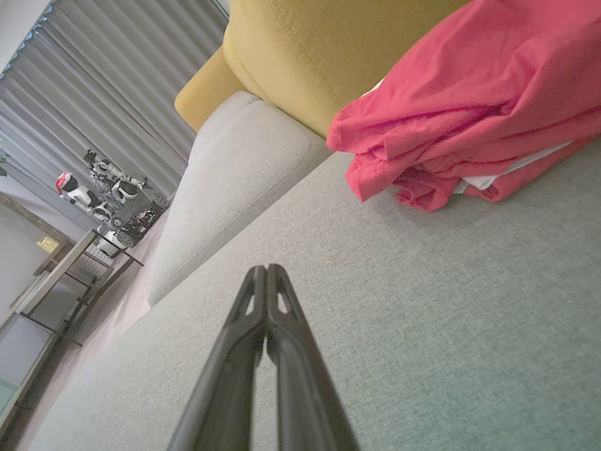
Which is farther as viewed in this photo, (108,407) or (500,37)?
(108,407)

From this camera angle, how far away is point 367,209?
0.277 m

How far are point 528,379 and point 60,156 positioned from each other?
14.290 feet

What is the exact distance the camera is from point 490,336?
0.156m

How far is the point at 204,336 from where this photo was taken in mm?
298

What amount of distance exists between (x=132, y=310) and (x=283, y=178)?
1.646 metres

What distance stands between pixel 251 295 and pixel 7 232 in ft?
12.711

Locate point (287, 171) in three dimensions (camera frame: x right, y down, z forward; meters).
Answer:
(-0.028, -0.106, 0.630)

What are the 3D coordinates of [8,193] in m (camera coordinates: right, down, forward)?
(-3.173, -0.364, 2.998)

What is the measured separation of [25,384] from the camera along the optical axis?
1758mm

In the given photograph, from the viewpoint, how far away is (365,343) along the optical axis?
0.625 ft

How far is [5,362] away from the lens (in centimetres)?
173.7

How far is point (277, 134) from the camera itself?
2.536ft

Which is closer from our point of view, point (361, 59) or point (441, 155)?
point (441, 155)

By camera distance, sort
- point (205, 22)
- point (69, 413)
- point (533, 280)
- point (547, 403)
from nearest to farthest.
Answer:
point (547, 403) → point (533, 280) → point (69, 413) → point (205, 22)

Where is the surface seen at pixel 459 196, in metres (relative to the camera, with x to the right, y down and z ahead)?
(0.108, -0.019, 0.225)

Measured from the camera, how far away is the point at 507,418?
5.20 inches

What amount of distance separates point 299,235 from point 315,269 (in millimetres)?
63

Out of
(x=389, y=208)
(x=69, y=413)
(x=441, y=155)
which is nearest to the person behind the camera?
(x=441, y=155)

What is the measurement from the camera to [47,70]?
298.3 centimetres

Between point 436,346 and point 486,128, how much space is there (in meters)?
0.116

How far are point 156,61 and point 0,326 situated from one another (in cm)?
285.6
